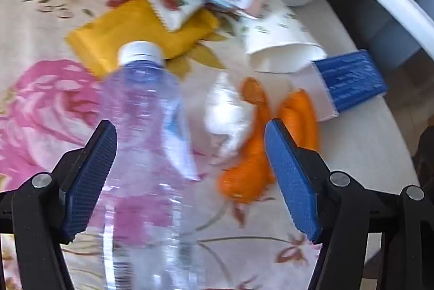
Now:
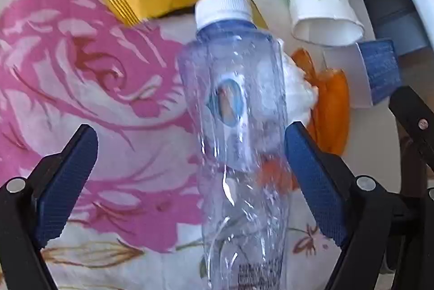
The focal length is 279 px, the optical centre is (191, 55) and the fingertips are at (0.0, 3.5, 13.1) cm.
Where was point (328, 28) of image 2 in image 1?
[284, 55]
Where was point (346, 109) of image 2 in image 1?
[311, 123]
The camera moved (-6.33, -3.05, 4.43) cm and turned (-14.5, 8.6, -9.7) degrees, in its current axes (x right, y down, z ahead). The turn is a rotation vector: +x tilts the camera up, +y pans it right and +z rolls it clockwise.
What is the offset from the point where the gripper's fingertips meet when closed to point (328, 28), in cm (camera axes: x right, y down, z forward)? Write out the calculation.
In image 1: (284, 55)
Lens distortion: too large to triangulate
Depth ~ 23.3 cm
Right of the camera ~ 12.6 cm
Down from the camera ~ -2.5 cm
Offset = (right, down, depth) - fingertips = (12.6, -2.5, 23.3) - (0.0, 3.5, 13.1) = (12.6, -6.0, 10.2) cm
Would the fingertips close on that exact spot? no
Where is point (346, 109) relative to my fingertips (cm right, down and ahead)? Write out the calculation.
In image 1: (311, 123)
Lens distortion: too large to triangulate
Depth ~ 19.5 cm
Right of the camera ~ 12.4 cm
Down from the camera ~ 4.3 cm
Offset = (right, down, depth) - fingertips = (12.4, 4.3, 19.5) - (0.0, 3.5, 13.1) = (12.4, 0.8, 6.4) cm
Would the fingertips close on that exact spot? no
